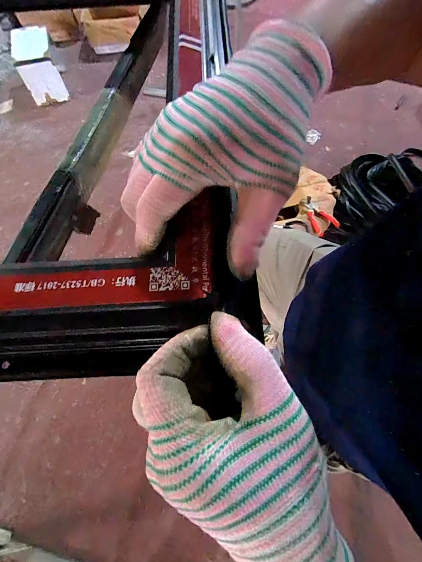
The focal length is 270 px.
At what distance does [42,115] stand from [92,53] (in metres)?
0.741

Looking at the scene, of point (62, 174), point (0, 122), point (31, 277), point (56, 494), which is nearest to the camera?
point (31, 277)

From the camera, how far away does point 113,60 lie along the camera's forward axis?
2.122 meters

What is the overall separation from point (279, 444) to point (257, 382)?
0.090ft

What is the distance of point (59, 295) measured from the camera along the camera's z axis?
16.9cm

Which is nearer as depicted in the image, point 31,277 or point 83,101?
point 31,277

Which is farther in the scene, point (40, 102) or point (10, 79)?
point (10, 79)

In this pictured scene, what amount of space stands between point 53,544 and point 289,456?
1.268 metres

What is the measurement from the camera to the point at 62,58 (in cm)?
185.8

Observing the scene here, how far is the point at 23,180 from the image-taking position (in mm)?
1529

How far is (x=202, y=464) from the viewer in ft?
0.393

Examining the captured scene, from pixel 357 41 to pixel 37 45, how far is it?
2152 millimetres

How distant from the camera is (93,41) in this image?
2.066 m

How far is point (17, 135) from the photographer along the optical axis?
1773 millimetres

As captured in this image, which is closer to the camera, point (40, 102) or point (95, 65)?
point (40, 102)

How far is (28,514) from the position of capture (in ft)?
3.190

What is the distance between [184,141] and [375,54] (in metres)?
0.255

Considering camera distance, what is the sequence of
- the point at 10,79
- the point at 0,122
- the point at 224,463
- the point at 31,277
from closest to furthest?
the point at 224,463 → the point at 31,277 → the point at 0,122 → the point at 10,79

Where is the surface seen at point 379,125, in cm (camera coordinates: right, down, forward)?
(96.8, -89.0, 146.5)

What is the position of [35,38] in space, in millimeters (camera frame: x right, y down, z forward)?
(-1039, -1438, 1563)

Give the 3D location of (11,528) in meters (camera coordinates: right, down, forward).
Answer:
(-0.667, 0.829, 0.960)

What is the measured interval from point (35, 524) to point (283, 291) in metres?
1.157

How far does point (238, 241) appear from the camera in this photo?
163mm
